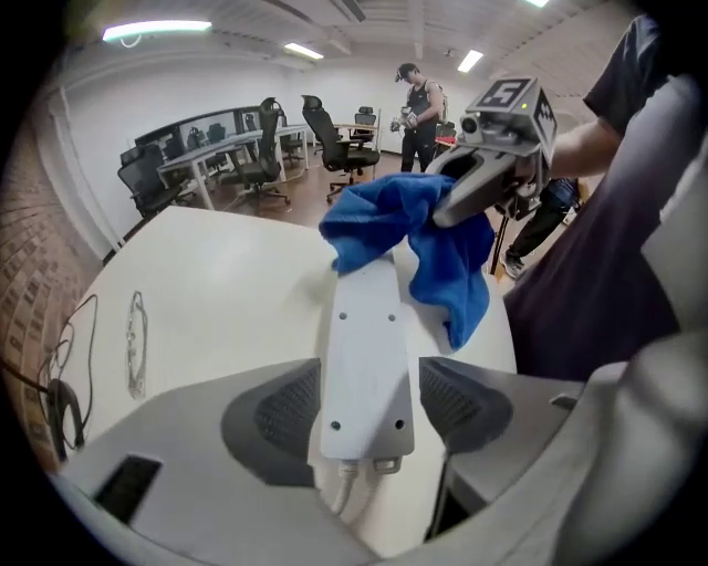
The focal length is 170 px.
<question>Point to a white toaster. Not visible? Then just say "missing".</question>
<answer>missing</answer>
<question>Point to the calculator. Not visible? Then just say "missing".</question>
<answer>missing</answer>
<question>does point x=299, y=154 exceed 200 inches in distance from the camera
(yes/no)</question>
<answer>No</answer>
